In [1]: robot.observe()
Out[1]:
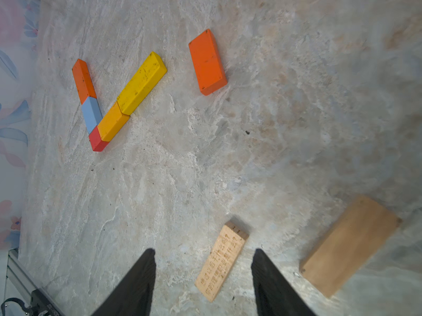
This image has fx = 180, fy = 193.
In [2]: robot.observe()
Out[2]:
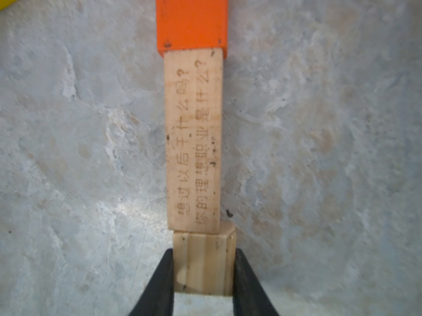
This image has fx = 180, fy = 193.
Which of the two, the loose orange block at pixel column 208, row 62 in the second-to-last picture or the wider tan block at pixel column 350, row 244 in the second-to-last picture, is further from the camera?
the loose orange block
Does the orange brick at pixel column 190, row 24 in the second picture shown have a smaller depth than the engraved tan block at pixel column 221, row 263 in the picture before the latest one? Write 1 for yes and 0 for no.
1
